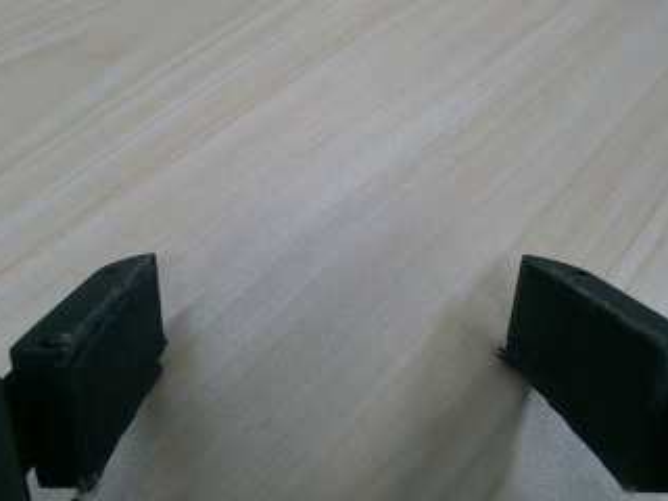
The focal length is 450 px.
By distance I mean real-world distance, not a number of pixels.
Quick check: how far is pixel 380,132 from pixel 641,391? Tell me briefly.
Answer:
~0.098 m
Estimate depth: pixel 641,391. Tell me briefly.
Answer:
It's 0.066 m away.
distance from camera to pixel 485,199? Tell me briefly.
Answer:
Roughly 0.133 m from the viewpoint.
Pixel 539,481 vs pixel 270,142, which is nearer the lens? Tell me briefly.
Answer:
Should be pixel 539,481.
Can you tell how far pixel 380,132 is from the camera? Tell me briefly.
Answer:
Depth: 0.141 m.
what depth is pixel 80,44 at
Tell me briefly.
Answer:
Its depth is about 0.150 m.
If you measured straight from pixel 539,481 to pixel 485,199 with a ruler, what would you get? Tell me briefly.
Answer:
About 0.072 m apart.
